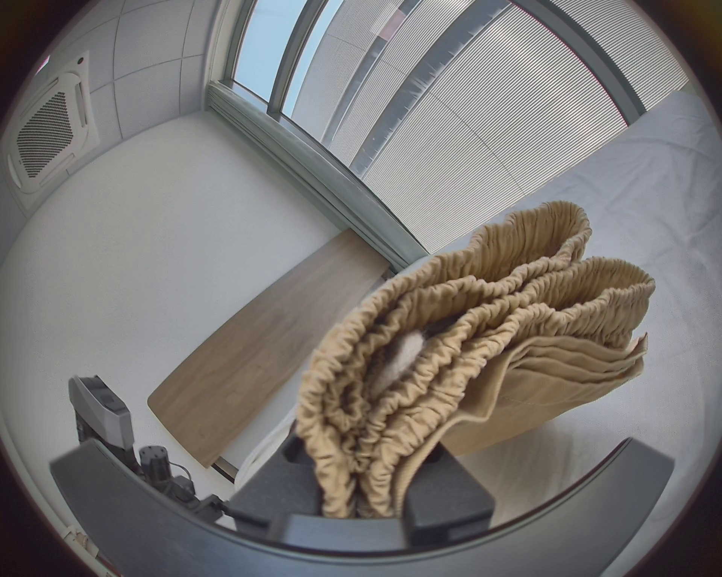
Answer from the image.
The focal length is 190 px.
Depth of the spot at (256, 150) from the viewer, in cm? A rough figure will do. approx. 125 cm
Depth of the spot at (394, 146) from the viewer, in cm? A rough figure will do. approx. 92 cm
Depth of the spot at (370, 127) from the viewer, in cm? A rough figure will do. approx. 92 cm
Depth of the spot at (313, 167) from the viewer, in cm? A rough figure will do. approx. 109 cm
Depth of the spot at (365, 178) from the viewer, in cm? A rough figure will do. approx. 115 cm
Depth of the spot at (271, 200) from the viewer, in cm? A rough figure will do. approx. 119 cm
